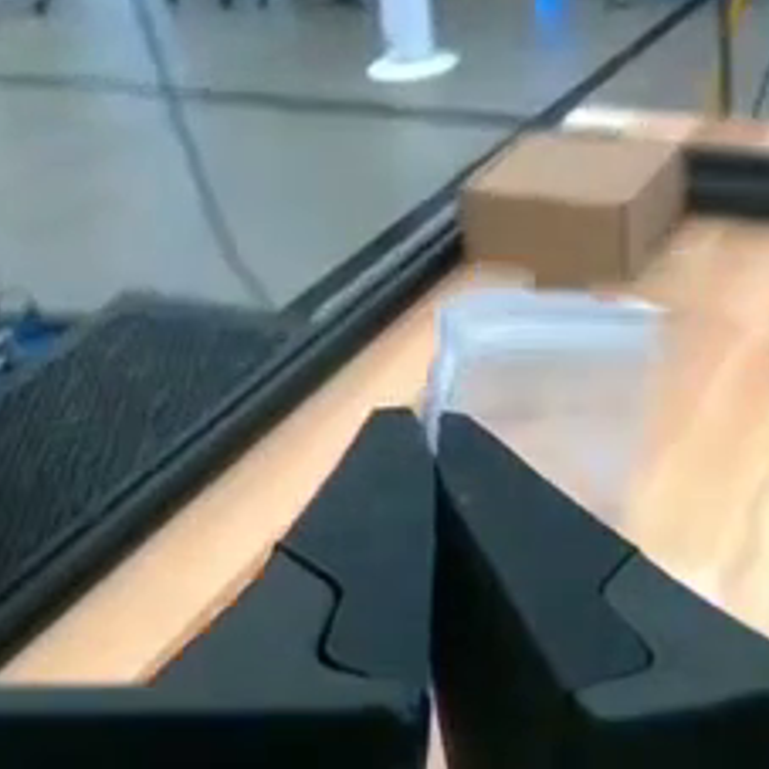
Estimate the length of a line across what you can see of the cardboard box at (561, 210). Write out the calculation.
Real span ≈ 13.7 cm
Opposite edges: (462, 210), (679, 210)
Span in the image = 679 - 462 = 217 px
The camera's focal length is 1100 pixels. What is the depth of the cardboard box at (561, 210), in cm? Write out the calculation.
Depth = focal length * real span / span in the image = 1100 * 13.7 / 217 = 69.4 cm
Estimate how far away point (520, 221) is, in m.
0.667
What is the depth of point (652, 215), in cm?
66.4
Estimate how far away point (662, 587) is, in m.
0.070
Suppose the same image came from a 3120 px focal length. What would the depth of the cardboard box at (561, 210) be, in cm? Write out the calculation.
Depth = focal length * real span / span in the image = 3120 * 13.7 / 217 = 197.0 cm
